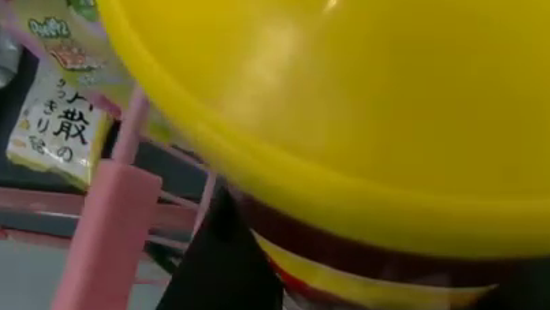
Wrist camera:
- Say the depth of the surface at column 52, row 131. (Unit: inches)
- 19.8 in.
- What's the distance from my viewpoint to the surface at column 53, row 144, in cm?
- 50.0 cm.
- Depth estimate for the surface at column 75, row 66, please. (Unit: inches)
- 14.7 in.
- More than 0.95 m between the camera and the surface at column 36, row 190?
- No.
